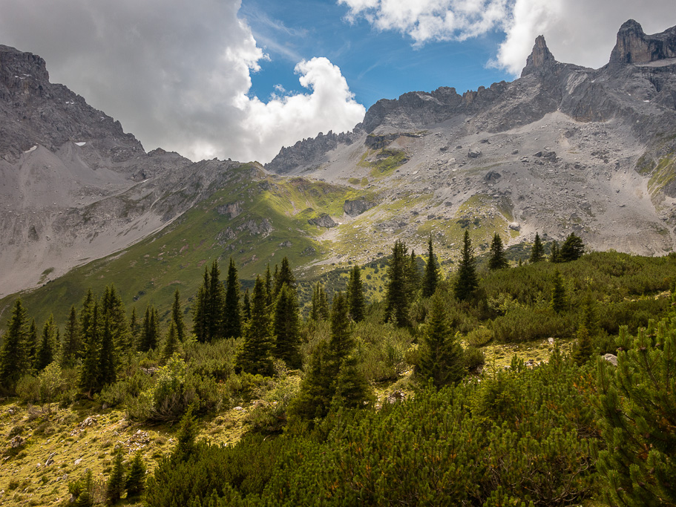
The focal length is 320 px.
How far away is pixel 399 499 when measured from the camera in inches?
233

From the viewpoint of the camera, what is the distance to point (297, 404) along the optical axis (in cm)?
1235

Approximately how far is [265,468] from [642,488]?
24.7 feet

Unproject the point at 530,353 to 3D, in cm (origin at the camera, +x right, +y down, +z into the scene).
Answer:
(989, 520, 1651)

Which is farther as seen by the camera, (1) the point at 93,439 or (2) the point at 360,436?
(1) the point at 93,439

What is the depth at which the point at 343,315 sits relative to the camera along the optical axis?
15733mm

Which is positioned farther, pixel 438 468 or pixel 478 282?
pixel 478 282

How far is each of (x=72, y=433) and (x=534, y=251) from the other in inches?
2605

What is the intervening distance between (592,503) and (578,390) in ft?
8.27

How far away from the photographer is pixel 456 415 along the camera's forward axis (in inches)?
291

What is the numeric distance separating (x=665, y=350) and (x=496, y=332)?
16.3 meters

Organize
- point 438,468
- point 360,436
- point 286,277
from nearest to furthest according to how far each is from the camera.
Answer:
point 438,468, point 360,436, point 286,277

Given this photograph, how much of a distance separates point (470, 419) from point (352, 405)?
613cm

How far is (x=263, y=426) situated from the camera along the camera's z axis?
43.9 ft

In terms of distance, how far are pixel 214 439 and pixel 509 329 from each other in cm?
1667

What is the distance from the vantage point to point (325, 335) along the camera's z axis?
2748cm

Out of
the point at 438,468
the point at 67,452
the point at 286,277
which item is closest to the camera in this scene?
the point at 438,468

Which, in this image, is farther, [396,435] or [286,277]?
[286,277]

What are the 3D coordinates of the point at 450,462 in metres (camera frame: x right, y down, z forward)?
(2.07, 3.85, 5.87)

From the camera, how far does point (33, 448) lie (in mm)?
14093

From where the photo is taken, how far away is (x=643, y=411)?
4.42 m

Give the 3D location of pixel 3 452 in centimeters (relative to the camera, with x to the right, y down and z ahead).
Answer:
(-1445, 863, 1382)

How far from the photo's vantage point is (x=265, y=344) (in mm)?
21726
